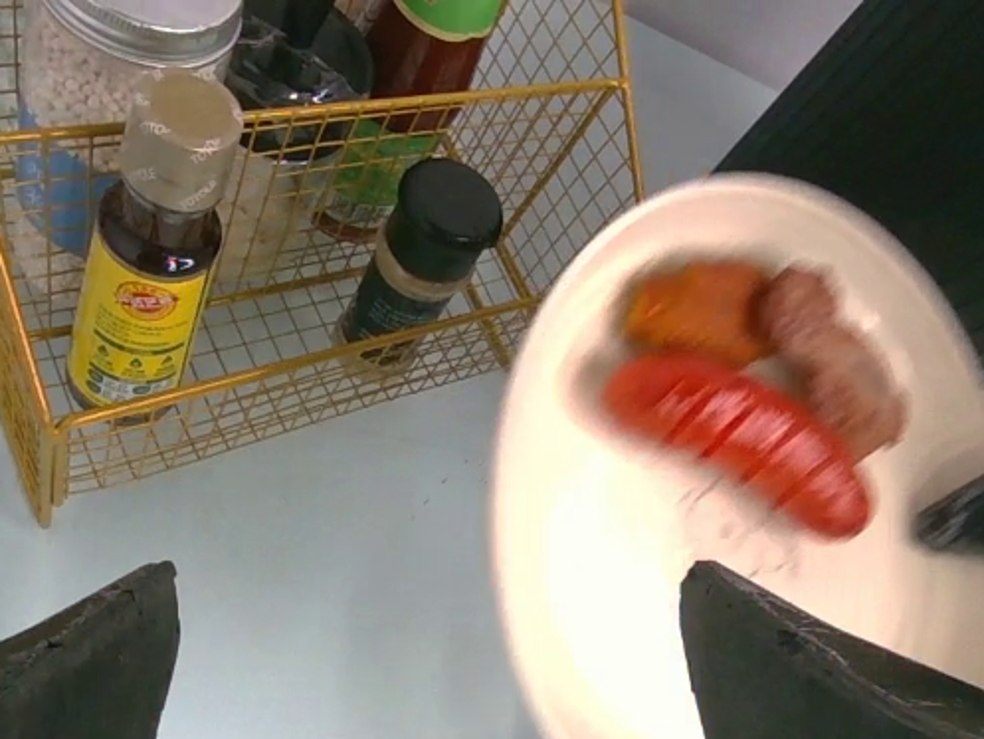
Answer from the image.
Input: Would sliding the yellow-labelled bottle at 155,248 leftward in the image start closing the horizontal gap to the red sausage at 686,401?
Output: no
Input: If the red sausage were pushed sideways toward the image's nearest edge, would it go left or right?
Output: right
